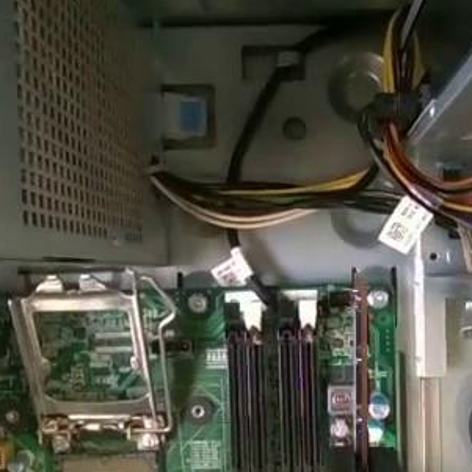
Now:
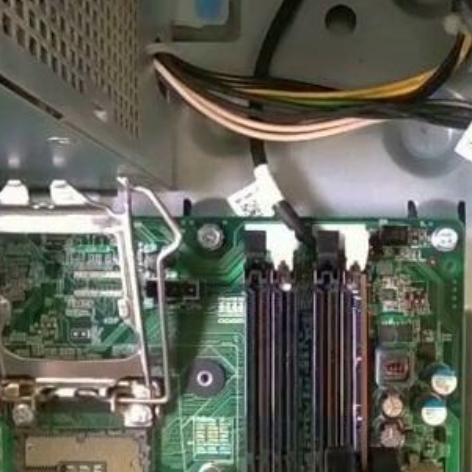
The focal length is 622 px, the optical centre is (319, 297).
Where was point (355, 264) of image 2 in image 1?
[307, 325]
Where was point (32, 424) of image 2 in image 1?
[67, 450]
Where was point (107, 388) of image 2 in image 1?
[124, 422]
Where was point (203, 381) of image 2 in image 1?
[196, 414]
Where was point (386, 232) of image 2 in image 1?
[332, 297]
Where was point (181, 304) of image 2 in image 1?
[178, 357]
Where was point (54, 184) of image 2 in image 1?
[81, 278]
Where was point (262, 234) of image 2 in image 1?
[237, 305]
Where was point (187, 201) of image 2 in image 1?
[180, 274]
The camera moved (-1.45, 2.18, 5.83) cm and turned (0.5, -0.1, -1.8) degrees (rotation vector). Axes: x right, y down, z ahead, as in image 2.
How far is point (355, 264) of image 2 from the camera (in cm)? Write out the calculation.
Match in image 1: (307, 325)
Lens distortion: small
Without the rotation = (307, 325) rotated by (-0.5, 0.1, 1.8) degrees = (307, 330)
Shift in y = 330 - 264 = 66 px
Pixels from centre = 330 - 297 = 33 px
Depth = (focal length * move down - pixels from centre * move ahead) / shift = (622 * 2.18 - 33 * 5.83) / 66 = (1355.96 - 192.39) / 66 = 1163.57 / 66 = 17.6 cm
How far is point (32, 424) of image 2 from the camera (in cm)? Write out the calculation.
Match in image 1: (67, 450)
Lens distortion: small
Without the rotation = (67, 450) rotated by (-0.5, 0.1, 1.8) degrees = (63, 448)
Shift in x = 63 - 32 = 31 px
Pixels from centre = 63 - 319 = -256 px
Depth = (focal length * move right - pixels from centre * move ahead) / shift = (622 * (-1.45) - (-256) * 5.83) / 31 = (-901.9 - (-1492.48)) / 31 = 590.58 / 31 = 19.1 cm
